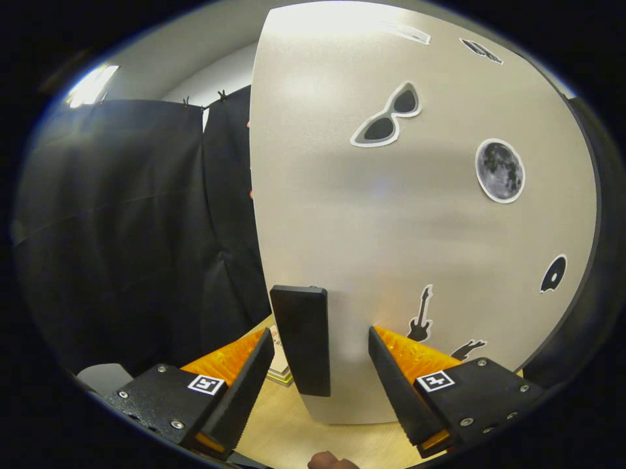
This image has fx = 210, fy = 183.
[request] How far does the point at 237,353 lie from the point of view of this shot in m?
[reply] 0.100
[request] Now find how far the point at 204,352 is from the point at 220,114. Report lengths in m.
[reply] 1.396
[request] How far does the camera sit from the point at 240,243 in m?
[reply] 0.904
